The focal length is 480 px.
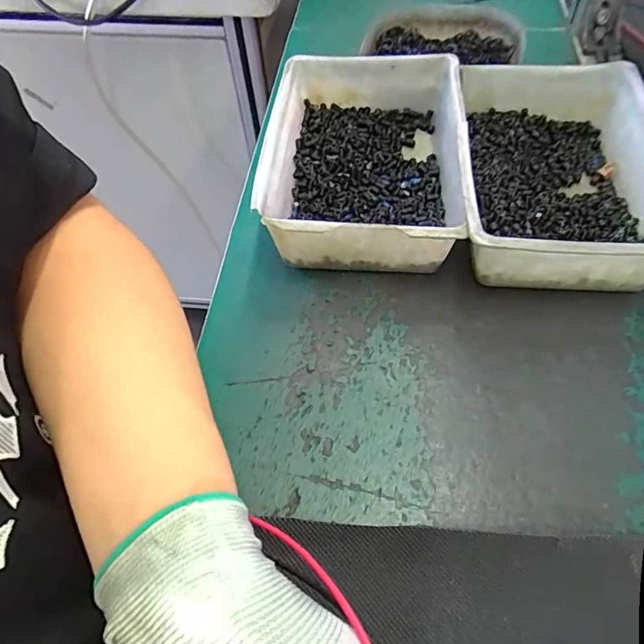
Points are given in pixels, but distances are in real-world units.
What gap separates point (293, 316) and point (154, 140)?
0.623 meters

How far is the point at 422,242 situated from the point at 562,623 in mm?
217

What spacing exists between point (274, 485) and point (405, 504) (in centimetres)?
7.1

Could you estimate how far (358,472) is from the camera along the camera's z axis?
25.6cm

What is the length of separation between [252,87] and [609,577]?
2.380ft

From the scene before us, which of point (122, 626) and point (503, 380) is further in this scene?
point (503, 380)

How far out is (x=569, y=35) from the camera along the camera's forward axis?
0.480 m

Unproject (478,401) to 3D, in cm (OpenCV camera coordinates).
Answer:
(9.3, 4.7, 27.4)

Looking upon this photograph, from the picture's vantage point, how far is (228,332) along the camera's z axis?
31.4 centimetres

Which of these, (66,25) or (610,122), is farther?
(66,25)

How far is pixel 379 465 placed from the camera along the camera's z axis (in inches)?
10.17

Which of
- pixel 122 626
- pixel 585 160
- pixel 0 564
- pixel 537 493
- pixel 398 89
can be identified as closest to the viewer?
pixel 122 626

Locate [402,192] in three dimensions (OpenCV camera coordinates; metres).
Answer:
(0.062, -0.099, 0.369)

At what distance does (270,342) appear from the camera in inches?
12.21

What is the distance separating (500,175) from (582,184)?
2.68 inches

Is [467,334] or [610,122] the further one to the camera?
[610,122]

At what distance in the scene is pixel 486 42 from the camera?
0.476m

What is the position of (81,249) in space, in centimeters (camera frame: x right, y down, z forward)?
(-12.3, -3.6, 25.6)

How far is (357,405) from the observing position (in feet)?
0.921

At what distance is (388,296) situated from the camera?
0.326 metres

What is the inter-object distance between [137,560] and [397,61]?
0.395 m

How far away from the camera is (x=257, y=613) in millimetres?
147

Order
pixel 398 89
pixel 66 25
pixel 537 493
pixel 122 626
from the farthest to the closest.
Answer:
1. pixel 66 25
2. pixel 398 89
3. pixel 537 493
4. pixel 122 626
